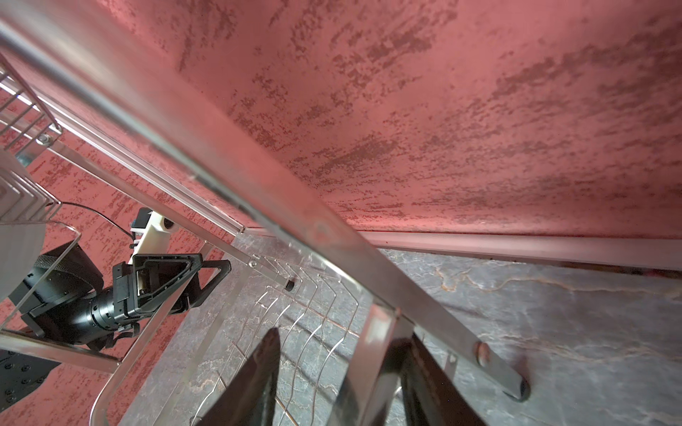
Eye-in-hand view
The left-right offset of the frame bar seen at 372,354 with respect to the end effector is 0.5 inches right.
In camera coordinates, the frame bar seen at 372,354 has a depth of 3.2 inches.
